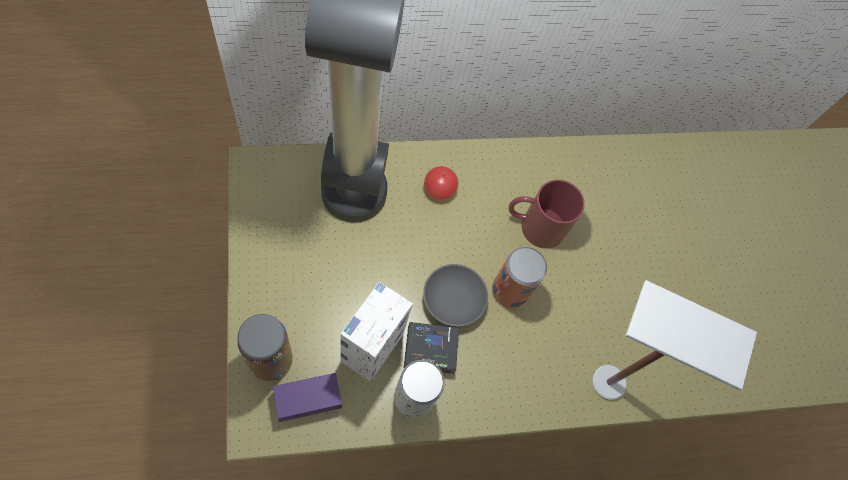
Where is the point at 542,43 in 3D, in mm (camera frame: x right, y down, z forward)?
(229, -379, 1334)

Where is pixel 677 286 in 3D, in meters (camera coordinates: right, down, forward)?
(0.454, 0.083, 1.239)

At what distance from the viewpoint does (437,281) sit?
1.180 meters

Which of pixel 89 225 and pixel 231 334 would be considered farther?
pixel 89 225

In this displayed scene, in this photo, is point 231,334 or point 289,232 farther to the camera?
point 289,232

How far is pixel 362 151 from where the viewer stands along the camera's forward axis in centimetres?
102.3

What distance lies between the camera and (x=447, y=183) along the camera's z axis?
1209mm

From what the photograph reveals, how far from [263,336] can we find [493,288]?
405 mm

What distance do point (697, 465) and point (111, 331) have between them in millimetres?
1609

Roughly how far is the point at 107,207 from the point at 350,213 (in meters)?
1.103

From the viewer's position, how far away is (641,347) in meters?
1.185

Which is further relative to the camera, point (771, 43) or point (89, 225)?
point (89, 225)

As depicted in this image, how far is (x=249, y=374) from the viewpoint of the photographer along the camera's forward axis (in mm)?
1094

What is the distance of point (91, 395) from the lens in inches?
69.45

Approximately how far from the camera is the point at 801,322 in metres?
1.238

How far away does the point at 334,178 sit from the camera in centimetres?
111.1

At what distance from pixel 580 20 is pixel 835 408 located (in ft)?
4.691

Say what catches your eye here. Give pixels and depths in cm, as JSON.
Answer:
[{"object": "mug", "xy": [556, 206], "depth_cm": 124.9}, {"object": "box", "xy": [374, 331], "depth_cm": 97.5}]
